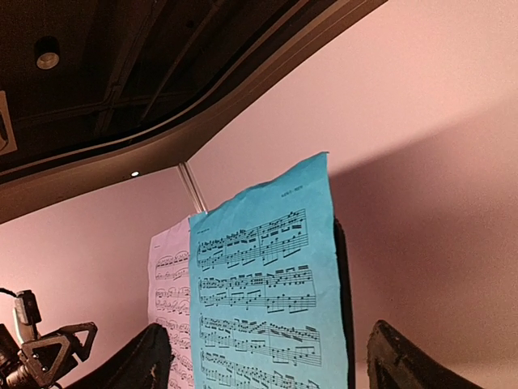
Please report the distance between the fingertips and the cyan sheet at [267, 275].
11.0 cm.
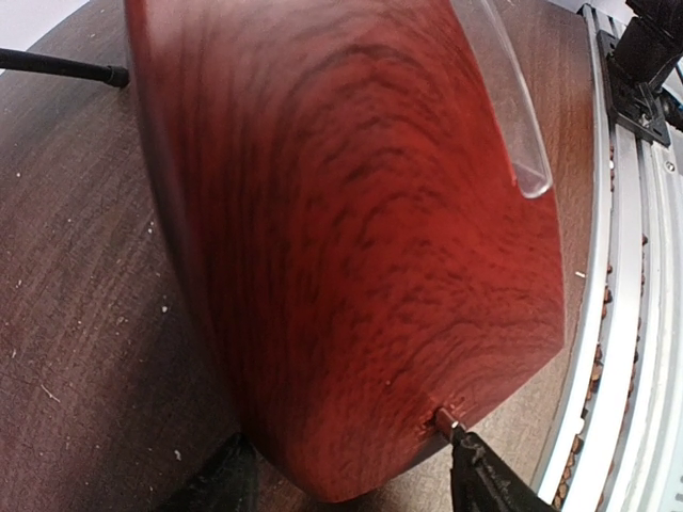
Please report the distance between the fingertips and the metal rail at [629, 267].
20.2 cm.
